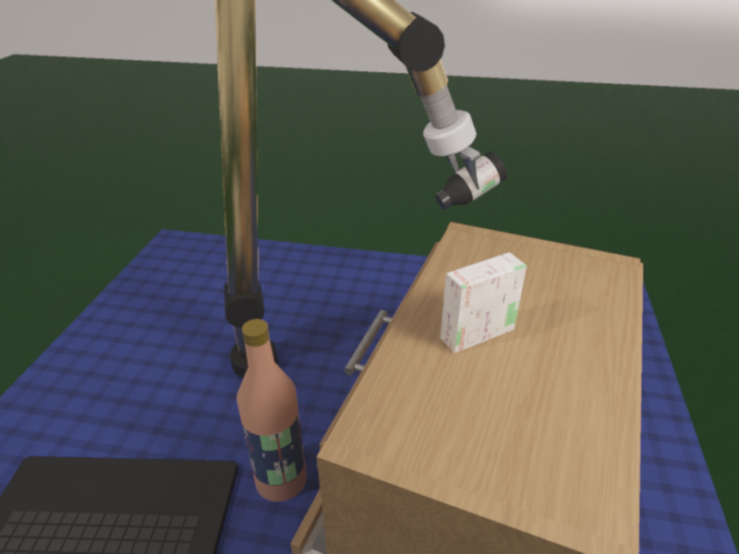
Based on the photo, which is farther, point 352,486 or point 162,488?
point 162,488

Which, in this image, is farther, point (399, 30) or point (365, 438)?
point (399, 30)

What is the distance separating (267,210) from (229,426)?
2051mm

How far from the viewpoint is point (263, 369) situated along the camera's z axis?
0.662 meters

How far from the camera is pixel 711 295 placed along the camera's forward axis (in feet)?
7.369

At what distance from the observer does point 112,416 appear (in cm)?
91.5

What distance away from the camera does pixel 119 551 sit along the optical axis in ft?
2.357

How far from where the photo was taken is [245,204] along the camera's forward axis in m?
0.796

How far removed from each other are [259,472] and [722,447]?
5.025 feet

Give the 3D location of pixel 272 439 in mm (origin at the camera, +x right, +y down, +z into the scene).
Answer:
(-126, 211, 706)

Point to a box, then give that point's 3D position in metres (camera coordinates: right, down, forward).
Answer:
[481,301], at (0.110, 0.024, 0.533)

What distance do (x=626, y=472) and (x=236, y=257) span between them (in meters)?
0.607

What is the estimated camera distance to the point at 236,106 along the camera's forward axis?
712 mm

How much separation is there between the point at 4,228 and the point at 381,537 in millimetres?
2916

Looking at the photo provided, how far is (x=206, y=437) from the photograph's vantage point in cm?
88.0

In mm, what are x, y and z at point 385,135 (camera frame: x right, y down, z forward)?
(108, -950, 3660)

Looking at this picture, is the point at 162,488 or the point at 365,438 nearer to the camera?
the point at 365,438

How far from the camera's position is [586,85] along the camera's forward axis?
4496 millimetres
